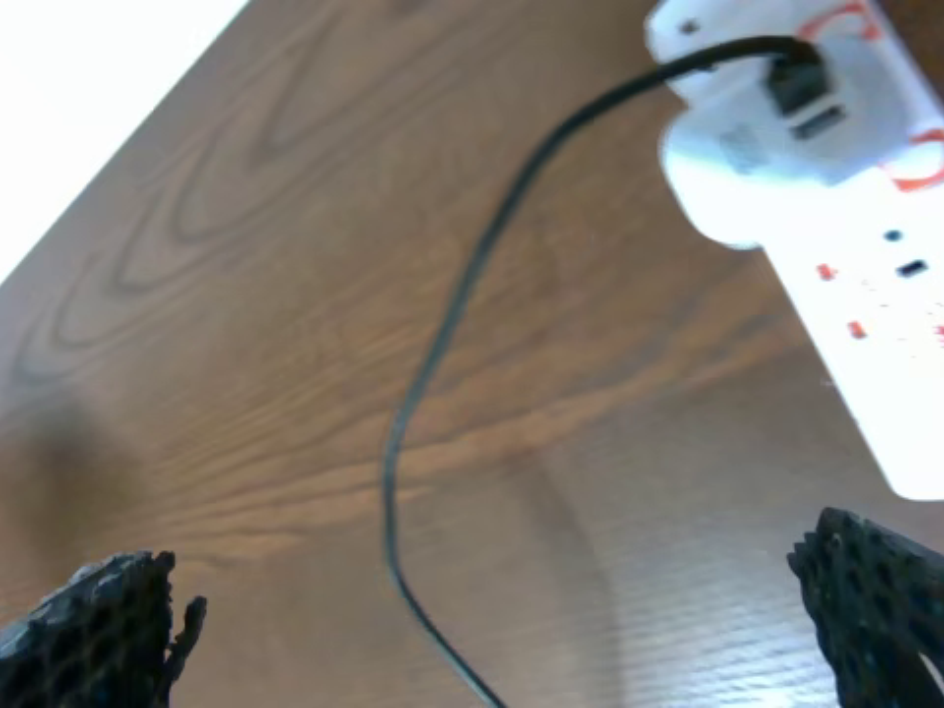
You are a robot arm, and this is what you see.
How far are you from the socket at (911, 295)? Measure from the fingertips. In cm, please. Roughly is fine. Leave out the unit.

19

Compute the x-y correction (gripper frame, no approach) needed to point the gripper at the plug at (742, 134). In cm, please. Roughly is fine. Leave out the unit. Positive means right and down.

(9, -5)

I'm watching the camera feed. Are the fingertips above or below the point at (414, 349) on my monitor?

Below.

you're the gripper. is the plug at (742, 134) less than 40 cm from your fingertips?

Yes.

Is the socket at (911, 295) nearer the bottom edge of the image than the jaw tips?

No.

